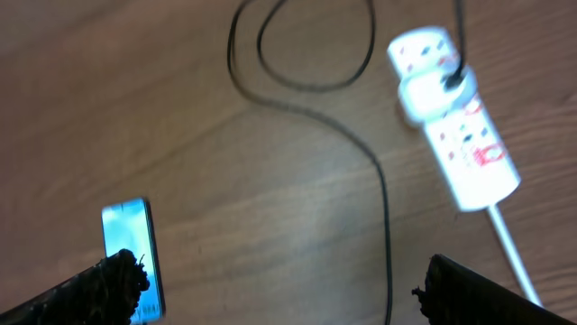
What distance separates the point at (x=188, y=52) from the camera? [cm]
43.5 cm
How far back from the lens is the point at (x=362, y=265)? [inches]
13.3 in
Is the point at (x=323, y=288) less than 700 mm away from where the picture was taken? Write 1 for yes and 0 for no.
1
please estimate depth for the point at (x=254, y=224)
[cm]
37.5 cm
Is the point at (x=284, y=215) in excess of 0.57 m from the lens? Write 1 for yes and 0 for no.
0
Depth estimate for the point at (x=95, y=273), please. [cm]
7.3 cm
